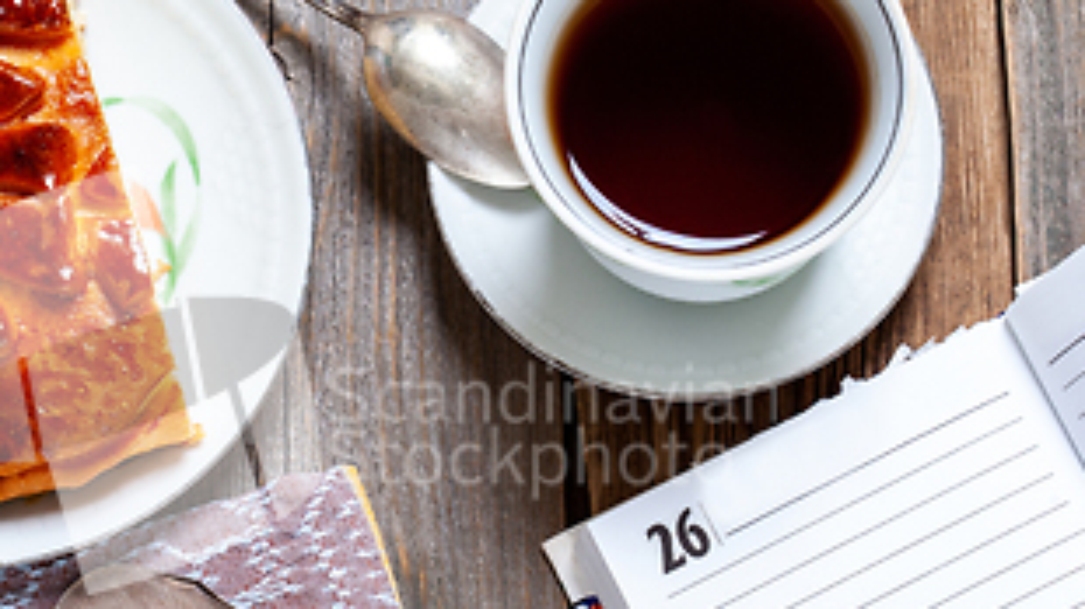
From where the picture was taken, the spoon bowl at [442, 92] is about 0.511 m away.
Edge to edge, the spoon bowl at [442, 92] spans 0.037 m.
In the real scene, the spoon bowl at [442, 92] and the white saucer at [663, 327] are separated by 0.090 m, point to point.
The white saucer lies at roughly 0.501 m from the camera.
The true length of the spoon bowl at [442, 92], not its pixel size, is 0.060 m.
